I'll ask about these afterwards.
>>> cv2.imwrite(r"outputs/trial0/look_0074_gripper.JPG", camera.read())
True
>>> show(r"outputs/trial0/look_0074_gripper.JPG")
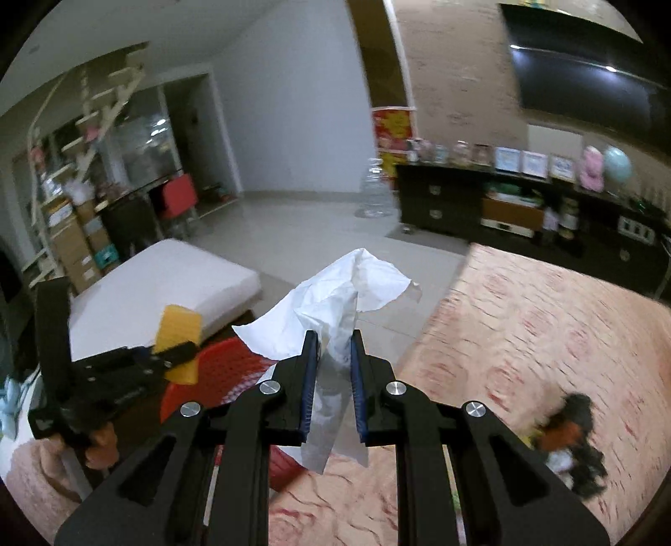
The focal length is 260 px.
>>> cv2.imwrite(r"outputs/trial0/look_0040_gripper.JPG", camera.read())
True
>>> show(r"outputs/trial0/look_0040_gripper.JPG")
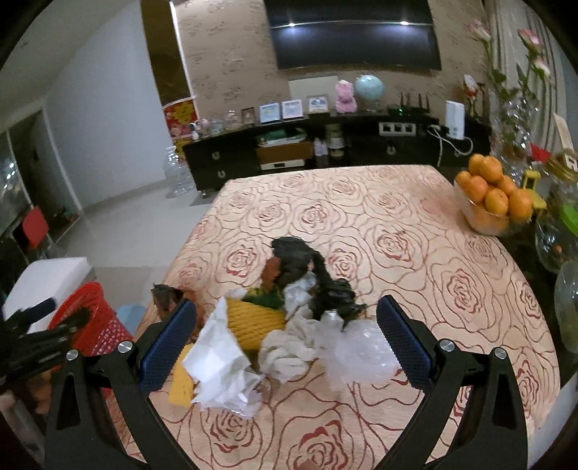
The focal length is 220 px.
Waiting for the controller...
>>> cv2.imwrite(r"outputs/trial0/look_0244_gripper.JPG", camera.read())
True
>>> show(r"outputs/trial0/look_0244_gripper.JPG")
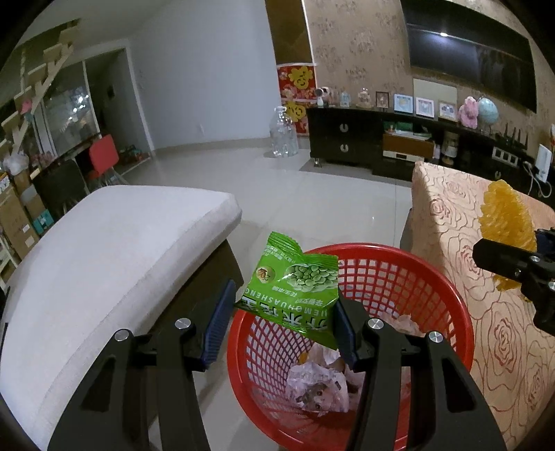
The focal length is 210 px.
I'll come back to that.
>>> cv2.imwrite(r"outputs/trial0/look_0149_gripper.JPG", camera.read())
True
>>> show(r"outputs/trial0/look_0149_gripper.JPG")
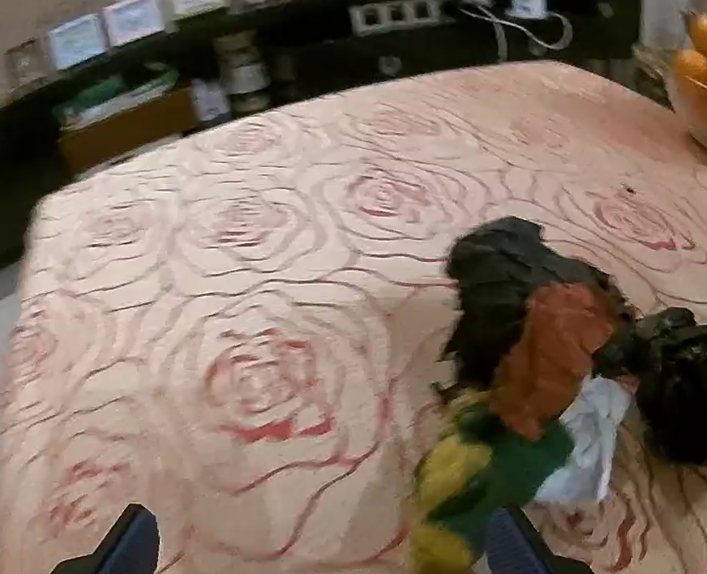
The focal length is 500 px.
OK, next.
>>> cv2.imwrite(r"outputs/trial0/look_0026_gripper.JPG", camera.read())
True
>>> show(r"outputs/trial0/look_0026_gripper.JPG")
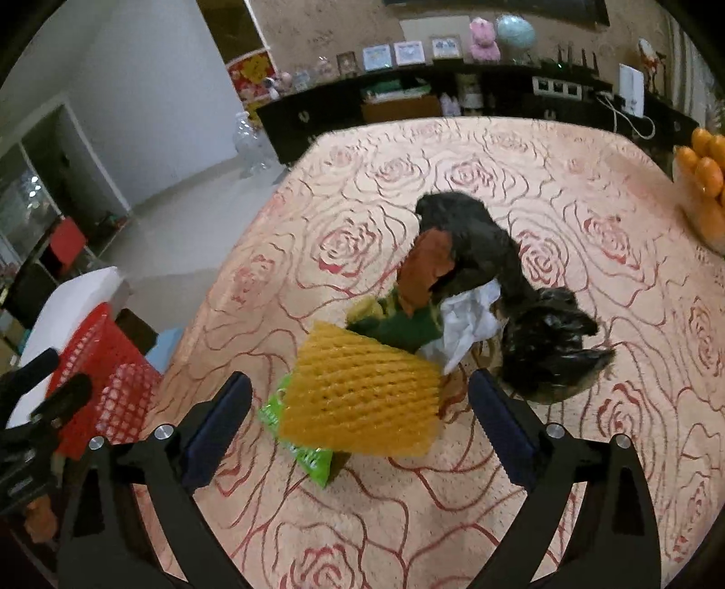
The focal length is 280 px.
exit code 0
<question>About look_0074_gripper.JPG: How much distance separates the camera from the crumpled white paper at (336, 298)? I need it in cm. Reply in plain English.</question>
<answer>It's 13.3cm away.</answer>
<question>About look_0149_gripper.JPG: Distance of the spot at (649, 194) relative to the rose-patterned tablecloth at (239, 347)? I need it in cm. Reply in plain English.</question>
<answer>Somewhere around 30.4cm.</answer>
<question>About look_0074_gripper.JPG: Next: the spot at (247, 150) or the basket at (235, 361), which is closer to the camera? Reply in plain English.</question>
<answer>The closer one is the basket at (235, 361).</answer>
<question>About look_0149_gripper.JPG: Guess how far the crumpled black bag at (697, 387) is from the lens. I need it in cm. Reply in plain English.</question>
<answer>Maybe 15.5cm.</answer>
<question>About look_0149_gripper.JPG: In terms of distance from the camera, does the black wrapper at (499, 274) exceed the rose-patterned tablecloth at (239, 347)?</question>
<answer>no</answer>
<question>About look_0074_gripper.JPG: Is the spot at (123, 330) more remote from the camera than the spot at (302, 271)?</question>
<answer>no</answer>
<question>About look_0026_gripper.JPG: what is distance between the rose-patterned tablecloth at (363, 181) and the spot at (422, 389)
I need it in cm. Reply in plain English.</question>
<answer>They're about 27.2cm apart.</answer>
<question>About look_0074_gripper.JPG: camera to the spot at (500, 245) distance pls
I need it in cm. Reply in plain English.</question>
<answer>Its depth is about 116.7cm.</answer>
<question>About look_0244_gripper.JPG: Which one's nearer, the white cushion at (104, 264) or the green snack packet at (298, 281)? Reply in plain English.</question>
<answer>It's the green snack packet.</answer>
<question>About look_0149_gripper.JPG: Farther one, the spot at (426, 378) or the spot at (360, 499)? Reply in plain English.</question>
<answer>The spot at (426, 378) sits farther back.</answer>
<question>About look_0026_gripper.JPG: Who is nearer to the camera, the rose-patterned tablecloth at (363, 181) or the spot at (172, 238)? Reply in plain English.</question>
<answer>The rose-patterned tablecloth at (363, 181) is in front.</answer>
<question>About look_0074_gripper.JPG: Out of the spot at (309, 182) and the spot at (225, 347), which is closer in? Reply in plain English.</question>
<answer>Closer: the spot at (225, 347)</answer>
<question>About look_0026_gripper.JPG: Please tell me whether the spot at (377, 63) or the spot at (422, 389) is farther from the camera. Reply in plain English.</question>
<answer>The spot at (377, 63) is farther.</answer>
